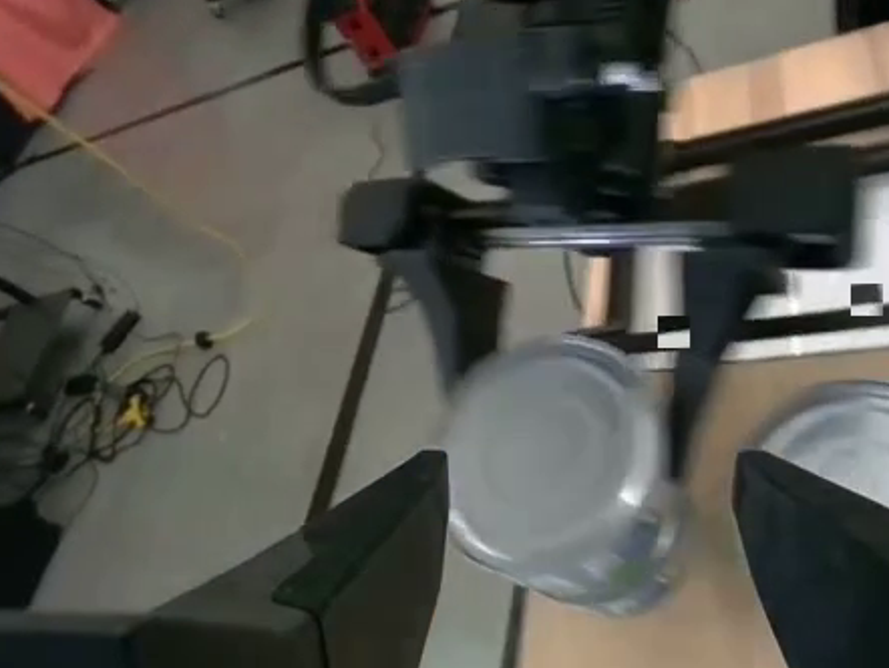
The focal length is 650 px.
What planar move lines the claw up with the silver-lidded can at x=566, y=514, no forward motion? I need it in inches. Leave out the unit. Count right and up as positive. [0.0, -2.1]
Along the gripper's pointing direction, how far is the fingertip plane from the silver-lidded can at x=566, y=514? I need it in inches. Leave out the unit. 2.8
